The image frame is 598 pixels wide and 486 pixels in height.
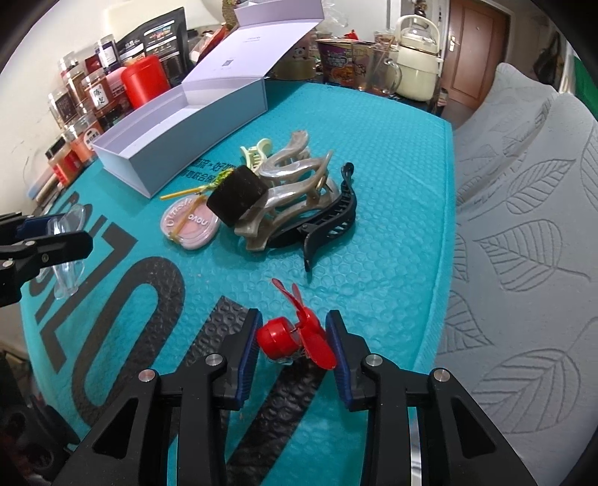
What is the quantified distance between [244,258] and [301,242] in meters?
0.04

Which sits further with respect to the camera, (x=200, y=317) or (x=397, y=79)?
(x=397, y=79)

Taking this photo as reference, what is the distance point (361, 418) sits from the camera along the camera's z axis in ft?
0.34

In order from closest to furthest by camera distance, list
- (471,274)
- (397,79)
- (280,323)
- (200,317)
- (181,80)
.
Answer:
(280,323), (200,317), (471,274), (397,79), (181,80)

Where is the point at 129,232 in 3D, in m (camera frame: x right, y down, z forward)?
(-0.171, -0.023, 0.194)

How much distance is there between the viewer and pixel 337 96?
0.30 metres

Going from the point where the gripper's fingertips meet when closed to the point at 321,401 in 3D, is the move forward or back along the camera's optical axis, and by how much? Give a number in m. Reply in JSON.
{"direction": "back", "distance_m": 0.018}

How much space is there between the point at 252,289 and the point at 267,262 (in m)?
0.02

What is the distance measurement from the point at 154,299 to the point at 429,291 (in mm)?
203

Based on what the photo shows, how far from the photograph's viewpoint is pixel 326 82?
1.313 ft

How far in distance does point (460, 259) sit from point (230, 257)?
0.29 meters

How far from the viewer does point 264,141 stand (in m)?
0.22

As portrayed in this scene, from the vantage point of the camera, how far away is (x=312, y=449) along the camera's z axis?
0.310 ft

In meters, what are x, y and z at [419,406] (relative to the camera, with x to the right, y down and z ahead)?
(0.046, 0.055, 0.061)

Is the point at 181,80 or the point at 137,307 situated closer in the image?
the point at 137,307

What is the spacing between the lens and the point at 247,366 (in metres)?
0.08

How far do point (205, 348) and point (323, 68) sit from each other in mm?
540

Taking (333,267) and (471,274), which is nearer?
(333,267)

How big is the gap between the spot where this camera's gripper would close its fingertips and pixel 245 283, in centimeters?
4.7

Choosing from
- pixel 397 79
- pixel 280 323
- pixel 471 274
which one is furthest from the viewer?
pixel 397 79

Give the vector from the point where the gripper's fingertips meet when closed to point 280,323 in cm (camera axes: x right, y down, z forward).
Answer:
(-0.8, -0.5, -2.6)

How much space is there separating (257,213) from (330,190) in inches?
2.56

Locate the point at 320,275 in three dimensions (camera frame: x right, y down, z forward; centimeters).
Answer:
(1.8, 1.4, 15.5)

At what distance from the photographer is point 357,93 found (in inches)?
11.80

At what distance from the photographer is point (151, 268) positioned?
0.552 ft

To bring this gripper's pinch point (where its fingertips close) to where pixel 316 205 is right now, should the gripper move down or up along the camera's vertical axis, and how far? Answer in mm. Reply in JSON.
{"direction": "up", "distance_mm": 74}

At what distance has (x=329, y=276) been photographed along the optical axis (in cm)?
15.4
